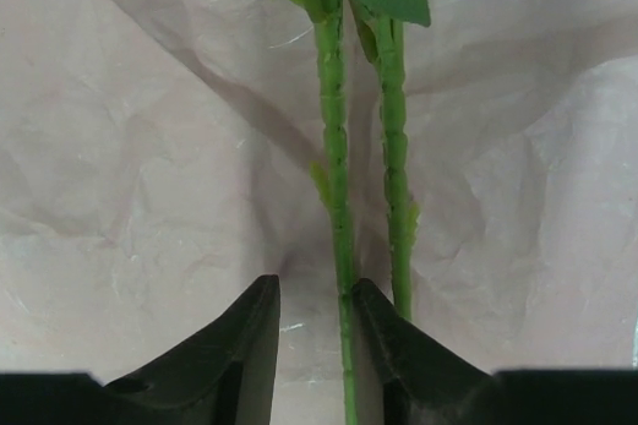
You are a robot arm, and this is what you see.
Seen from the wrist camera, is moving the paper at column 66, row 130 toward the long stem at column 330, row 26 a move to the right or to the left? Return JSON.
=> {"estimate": "right"}
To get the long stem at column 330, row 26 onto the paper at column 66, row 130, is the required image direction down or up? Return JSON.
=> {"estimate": "down"}
